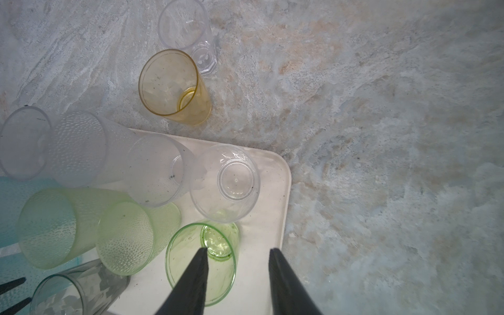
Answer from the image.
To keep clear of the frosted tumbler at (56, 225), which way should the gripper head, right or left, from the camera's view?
Right

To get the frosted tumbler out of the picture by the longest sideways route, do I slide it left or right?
Right

